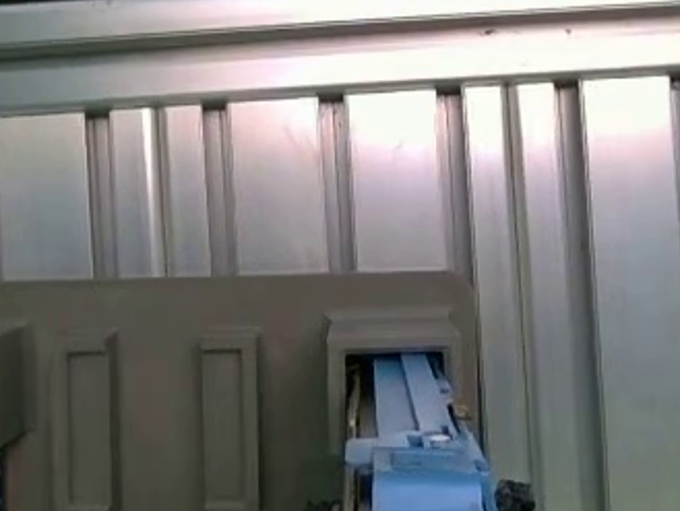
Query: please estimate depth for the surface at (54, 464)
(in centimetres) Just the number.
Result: 26.6
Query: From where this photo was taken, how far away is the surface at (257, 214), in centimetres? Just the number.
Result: 27.5
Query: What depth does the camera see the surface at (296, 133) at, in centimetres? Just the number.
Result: 27.3
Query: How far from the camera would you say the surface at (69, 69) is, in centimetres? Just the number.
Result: 27.3
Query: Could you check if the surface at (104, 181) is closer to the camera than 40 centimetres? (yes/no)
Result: yes
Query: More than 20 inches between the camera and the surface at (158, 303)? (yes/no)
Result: no
